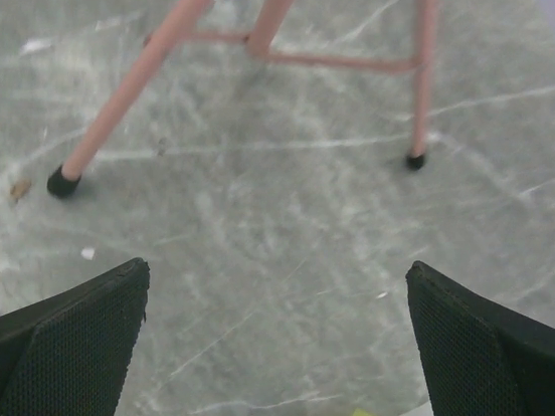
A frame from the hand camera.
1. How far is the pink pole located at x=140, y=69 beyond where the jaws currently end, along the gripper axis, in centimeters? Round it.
About 15 cm.
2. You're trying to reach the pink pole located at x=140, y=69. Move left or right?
Left.
